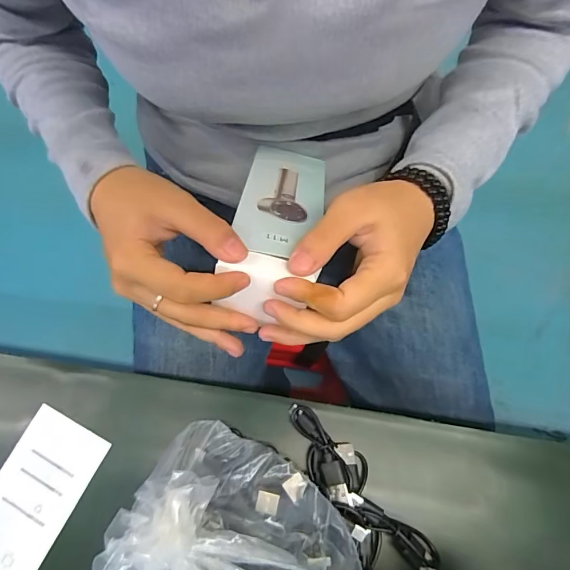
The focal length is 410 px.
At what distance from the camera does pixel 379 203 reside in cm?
25.2

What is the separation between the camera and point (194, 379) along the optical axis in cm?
40.7

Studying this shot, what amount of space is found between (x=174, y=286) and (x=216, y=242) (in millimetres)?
35

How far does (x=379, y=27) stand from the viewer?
0.736ft

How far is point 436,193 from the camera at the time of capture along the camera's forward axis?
0.27 meters

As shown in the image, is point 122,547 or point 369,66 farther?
point 369,66

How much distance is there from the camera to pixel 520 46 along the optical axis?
0.32 metres

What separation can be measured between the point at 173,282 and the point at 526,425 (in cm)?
105.0

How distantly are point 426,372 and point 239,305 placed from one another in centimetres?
29.7

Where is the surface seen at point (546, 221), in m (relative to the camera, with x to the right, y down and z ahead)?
(0.693, -0.159, 1.189)

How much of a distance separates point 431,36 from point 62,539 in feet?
1.18

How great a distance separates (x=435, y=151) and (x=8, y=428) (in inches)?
13.14

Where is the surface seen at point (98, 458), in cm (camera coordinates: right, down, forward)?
(-11.9, 11.1, 24.2)

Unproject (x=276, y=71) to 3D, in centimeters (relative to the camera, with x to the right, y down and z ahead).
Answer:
(-0.6, -11.8, 24.6)

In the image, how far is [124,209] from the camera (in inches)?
9.51

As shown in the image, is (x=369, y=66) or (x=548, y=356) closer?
(x=369, y=66)

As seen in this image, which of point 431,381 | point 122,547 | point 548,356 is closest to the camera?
point 122,547

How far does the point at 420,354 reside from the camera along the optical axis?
466 millimetres

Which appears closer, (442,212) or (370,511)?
(370,511)

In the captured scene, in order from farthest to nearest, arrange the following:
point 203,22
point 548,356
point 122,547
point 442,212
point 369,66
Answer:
point 548,356 > point 442,212 > point 369,66 > point 203,22 > point 122,547

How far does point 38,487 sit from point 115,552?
10.3 cm

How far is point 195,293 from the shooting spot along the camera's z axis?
219 mm

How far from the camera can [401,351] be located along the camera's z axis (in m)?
0.47
